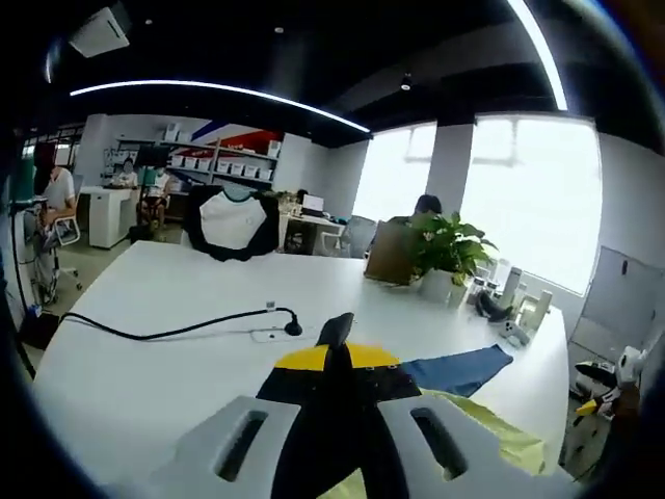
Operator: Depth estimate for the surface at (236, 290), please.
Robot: approx. 54.1 centimetres
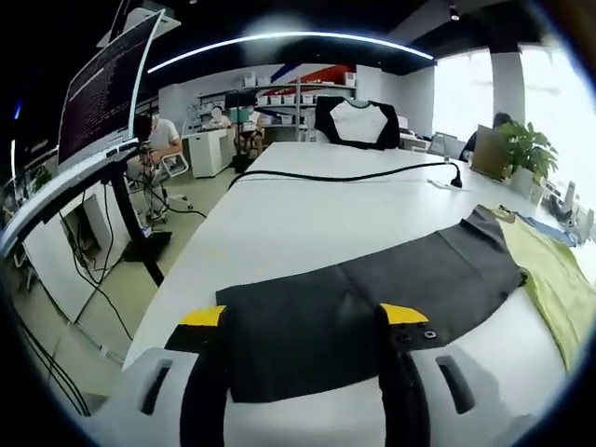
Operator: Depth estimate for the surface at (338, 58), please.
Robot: approx. 362.0 centimetres
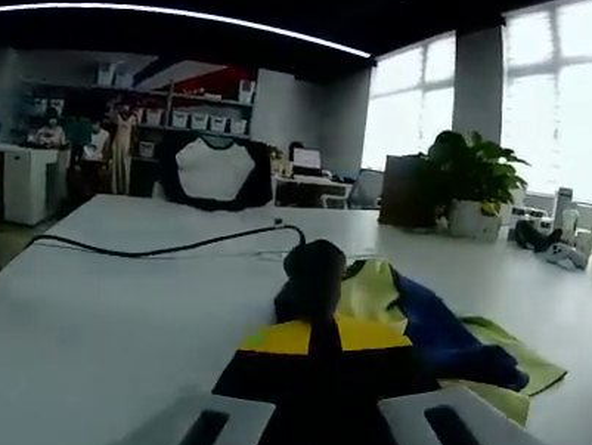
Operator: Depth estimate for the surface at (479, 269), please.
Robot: approx. 59.9 centimetres
